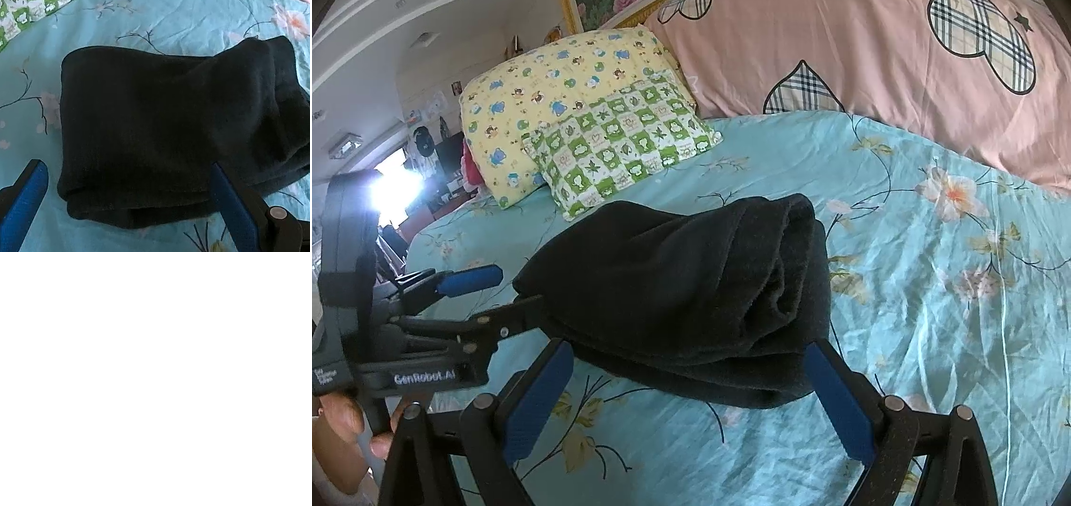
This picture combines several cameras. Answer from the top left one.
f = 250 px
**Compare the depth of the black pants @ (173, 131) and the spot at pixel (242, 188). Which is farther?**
black pants @ (173, 131)

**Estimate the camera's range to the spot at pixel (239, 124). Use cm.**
17.7

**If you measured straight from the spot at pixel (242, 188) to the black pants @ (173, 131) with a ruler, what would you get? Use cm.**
8.3

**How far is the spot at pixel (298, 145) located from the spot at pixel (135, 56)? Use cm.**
16.4

